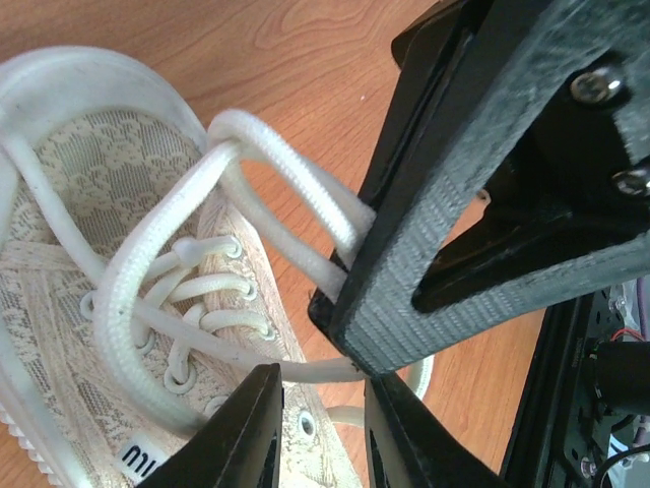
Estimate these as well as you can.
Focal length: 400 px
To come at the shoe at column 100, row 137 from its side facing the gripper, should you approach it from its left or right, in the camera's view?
Right
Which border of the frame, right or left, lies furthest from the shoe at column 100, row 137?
Right
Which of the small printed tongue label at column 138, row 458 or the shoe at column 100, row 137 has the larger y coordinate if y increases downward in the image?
The small printed tongue label
